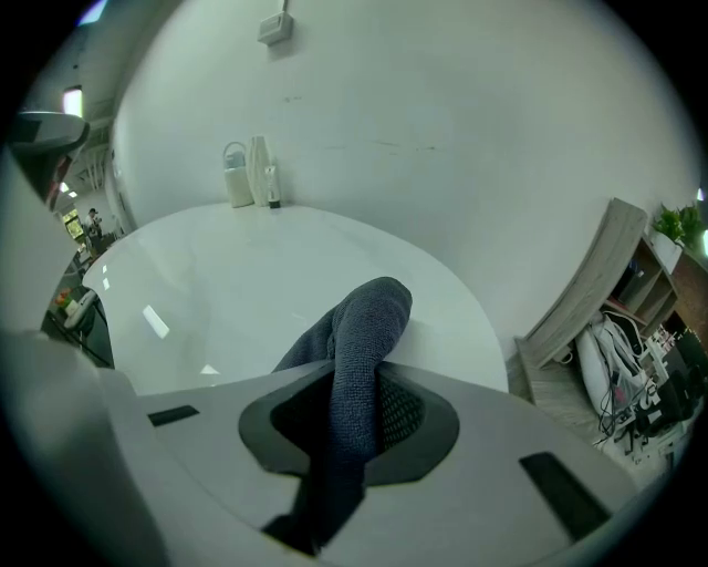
Estimate the camera's range to point (475, 143). (Unit: inches) Reply in plain English.
The estimated depth of point (475, 143) from the camera is 10.3 inches.
does point (462, 158) sit closer to the lens than point (365, 167) does
Yes.
Estimate the distance between the camera and point (288, 217). (Unit: inches) Reply in plain English.
The z-distance from the camera to point (288, 217) is 15.1 inches.
farther from camera: point (295, 196) or point (258, 173)? Reply in plain English.
Of point (295, 196) and point (258, 173), the more remote from the camera is point (295, 196).
How far is point (365, 167) located from point (295, 196) in inches? Reply in plain English.
The distance from point (365, 167) to point (295, 196) is 9.3 inches.
